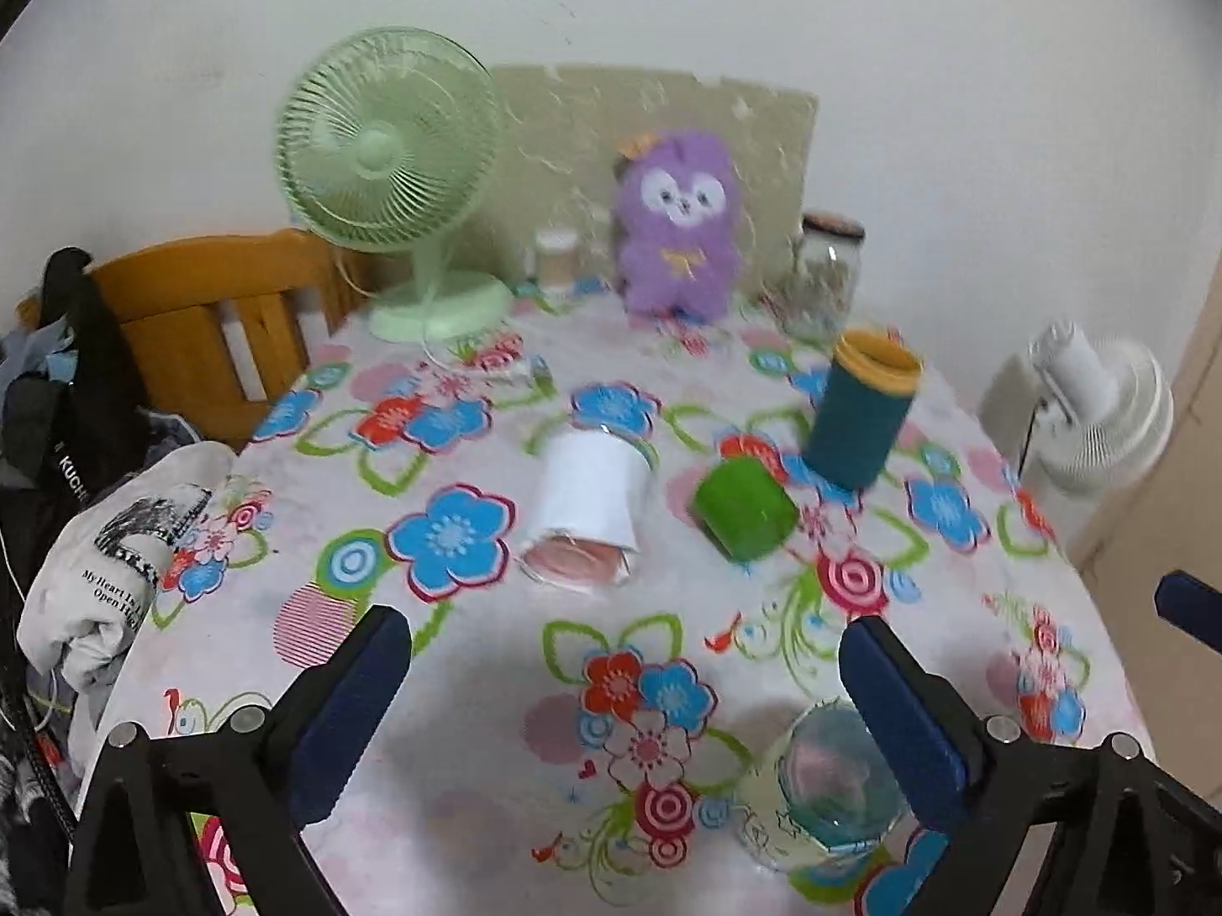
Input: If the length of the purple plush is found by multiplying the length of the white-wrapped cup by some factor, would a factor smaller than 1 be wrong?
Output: yes
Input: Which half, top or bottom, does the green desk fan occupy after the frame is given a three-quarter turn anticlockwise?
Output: top
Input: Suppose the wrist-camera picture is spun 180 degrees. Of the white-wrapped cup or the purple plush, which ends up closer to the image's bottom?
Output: the purple plush
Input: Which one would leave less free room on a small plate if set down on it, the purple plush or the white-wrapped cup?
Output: the purple plush
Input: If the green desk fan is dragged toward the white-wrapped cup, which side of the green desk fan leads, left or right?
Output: right
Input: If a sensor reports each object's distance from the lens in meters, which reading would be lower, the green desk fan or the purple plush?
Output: the green desk fan
